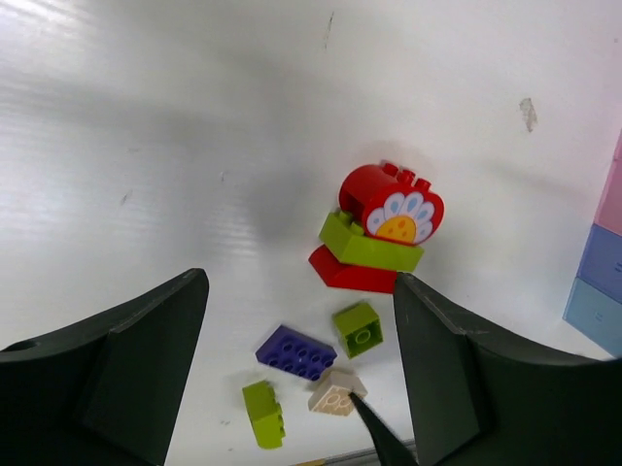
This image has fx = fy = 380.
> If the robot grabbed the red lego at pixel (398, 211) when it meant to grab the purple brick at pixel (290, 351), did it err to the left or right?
right
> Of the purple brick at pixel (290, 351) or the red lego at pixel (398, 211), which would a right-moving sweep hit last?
the red lego
